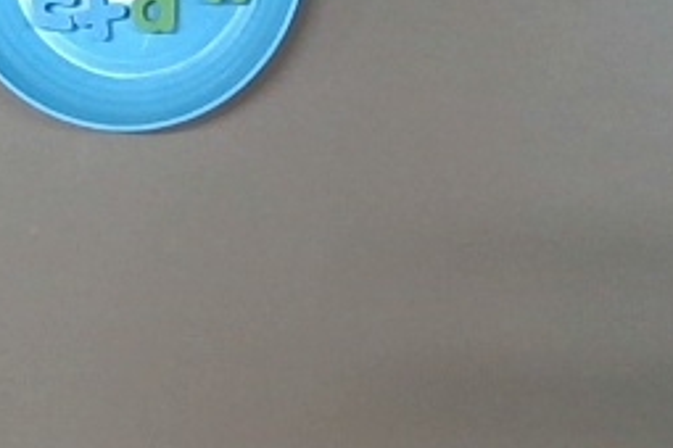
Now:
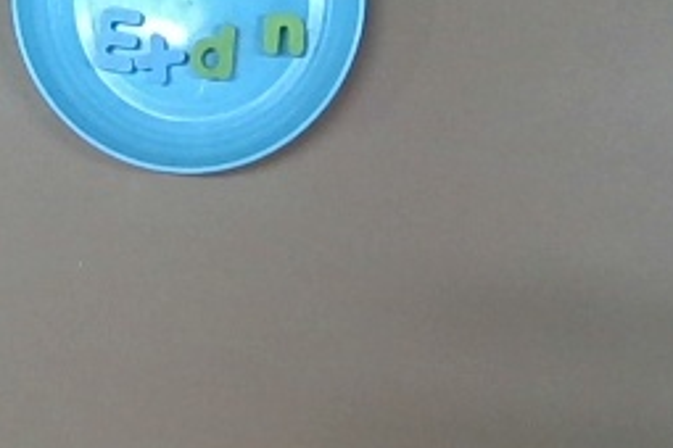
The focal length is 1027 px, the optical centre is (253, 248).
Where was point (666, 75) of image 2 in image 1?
[626, 2]
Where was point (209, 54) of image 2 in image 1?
[151, 6]
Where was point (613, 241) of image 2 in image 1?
[579, 177]
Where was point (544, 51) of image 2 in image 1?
out of view
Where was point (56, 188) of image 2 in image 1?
[4, 154]
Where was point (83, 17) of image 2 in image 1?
out of view
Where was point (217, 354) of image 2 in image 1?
[179, 315]
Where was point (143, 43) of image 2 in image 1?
out of view
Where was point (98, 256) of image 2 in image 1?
[52, 222]
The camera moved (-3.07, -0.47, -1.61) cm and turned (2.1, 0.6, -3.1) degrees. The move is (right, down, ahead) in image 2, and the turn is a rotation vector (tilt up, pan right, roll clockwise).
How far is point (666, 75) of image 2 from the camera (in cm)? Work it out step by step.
In image 1: (626, 2)
Lens distortion: small
Corrected for the turn = (626, 2) rotated by (-2.1, -0.6, 3.1) degrees = (623, 62)
Shift in x = 623 − 666 = -43 px
Pixels from centre = 623 − 253 = 370 px
Depth = (focal length × move right − pixels from centre × move ahead) / shift = (1027 × (-3.07) − 370 × (-1.61)) / (-43) = (-3152.89 − (-595.7)) / (-43) = -2557.19 / (-43) = 59.5 cm
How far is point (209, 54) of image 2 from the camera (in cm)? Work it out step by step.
In image 1: (151, 6)
Lens distortion: small
Corrected for the turn = (151, 6) rotated by (-2.1, -0.6, 3.1) degrees = (153, 40)
Shift in x = 153 − 209 = -56 px
Pixels from centre = 153 − 253 = -100 px
Depth = (focal length × move right − pixels from centre × move ahead) / shift = (1027 × (-3.07) − (-100) × (-1.61)) / (-56) = (-3152.89 − 161) / (-56) = -3313.89 / (-56) = 59.2 cm
